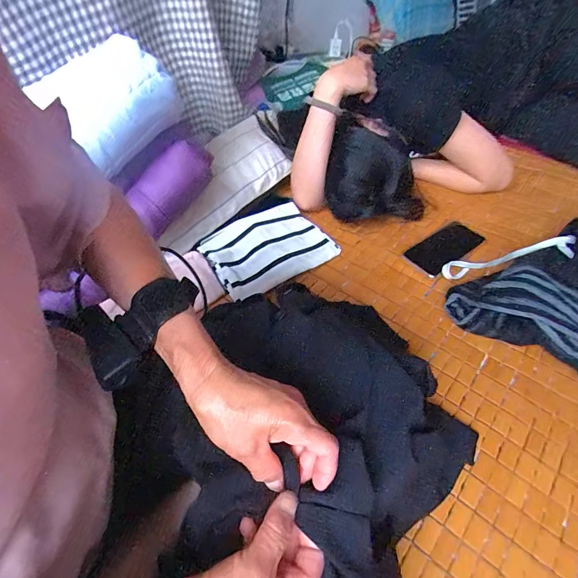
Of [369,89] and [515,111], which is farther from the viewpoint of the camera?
[515,111]

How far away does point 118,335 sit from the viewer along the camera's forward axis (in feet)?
0.948

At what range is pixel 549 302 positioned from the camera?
1.618 feet

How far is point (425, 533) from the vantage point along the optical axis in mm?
380

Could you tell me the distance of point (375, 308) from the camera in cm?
59.0

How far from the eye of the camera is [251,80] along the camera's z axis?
0.932 metres

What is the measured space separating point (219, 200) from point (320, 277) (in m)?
0.243

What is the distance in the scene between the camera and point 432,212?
0.750 metres

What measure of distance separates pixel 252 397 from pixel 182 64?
799 mm

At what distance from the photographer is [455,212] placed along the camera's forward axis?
0.754 metres

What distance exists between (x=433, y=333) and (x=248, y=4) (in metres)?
0.801

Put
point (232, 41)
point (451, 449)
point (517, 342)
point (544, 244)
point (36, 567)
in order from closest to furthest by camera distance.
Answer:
1. point (36, 567)
2. point (451, 449)
3. point (517, 342)
4. point (544, 244)
5. point (232, 41)

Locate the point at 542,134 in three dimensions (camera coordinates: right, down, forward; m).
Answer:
(0.565, -0.345, 0.784)

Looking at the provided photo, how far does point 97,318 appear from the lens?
0.943 ft

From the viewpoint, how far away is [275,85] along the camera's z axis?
107.6 centimetres

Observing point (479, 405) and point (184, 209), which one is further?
point (184, 209)

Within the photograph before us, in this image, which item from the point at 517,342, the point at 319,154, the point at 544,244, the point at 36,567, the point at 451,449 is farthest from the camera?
the point at 319,154

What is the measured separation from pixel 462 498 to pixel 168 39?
937 mm

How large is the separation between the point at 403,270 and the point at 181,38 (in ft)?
2.147

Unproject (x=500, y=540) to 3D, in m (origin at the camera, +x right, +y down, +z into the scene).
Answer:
(0.227, 0.269, 0.377)

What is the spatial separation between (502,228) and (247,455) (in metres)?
0.692

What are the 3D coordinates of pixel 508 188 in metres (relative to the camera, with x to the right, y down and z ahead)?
(0.491, -0.224, 0.787)
